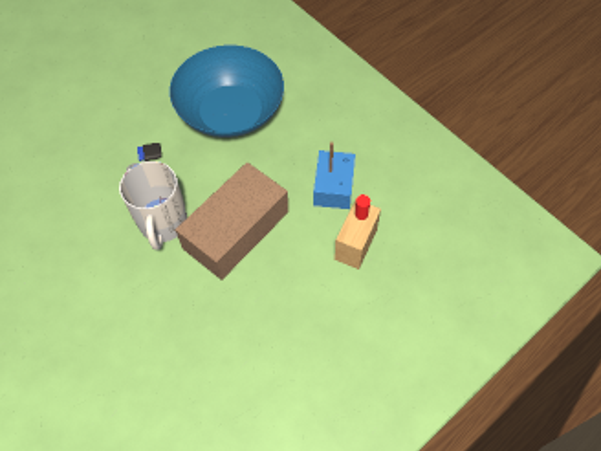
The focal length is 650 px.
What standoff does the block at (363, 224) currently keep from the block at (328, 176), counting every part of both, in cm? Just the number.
1.9

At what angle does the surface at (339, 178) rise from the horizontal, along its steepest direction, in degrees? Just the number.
1

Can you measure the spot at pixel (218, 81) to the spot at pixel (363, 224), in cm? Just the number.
36.9

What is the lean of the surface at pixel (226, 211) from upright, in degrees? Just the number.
90

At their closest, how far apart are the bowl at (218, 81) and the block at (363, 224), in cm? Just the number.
18.9

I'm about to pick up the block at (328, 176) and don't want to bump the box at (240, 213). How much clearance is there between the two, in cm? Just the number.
3.7

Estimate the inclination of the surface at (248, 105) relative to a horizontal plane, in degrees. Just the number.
0

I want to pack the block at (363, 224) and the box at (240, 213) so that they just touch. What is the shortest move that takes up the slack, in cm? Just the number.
9.0

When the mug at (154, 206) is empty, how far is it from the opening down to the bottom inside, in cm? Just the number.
8.9

